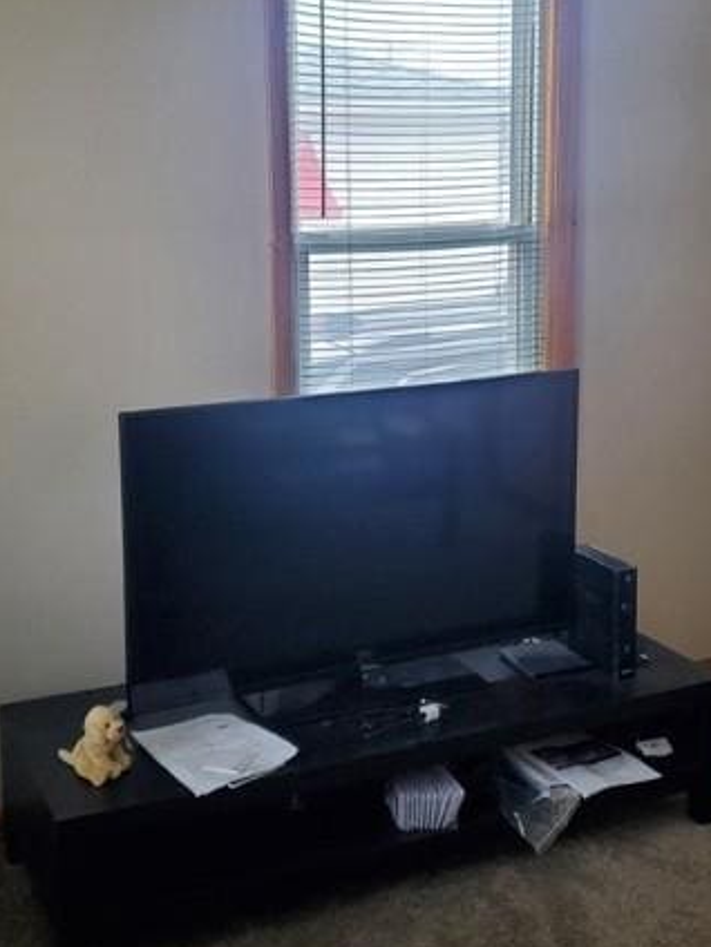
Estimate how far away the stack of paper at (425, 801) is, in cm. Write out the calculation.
Edge pixels: (385, 801), (464, 801)
Physical span: about 16.9 cm
Span in the image = 464 - 385 = 79 px
Focal length: about 1280 px
Distance = focal length * physical span / span in the image = 1280 * 16.9 / 79 = 273.8 cm
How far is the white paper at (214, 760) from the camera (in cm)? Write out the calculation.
Edge pixels: (132, 733), (297, 754)
Physical span: about 33.5 cm
Span in the image = sqrt((297 - 132)^2 + (754 - 733)^2) = 166 px
Distance = focal length * physical span / span in the image = 1280 * 33.5 / 166 = 258.3 cm
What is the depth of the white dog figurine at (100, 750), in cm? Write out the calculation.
Edge pixels: (124, 706), (74, 774)
Physical span: about 16.4 cm
Span in the image = sqrt((124 - 74)^2 + (774 - 706)^2) = 84 px
Distance = focal length * physical span / span in the image = 1280 * 16.4 / 84 = 249.9 cm
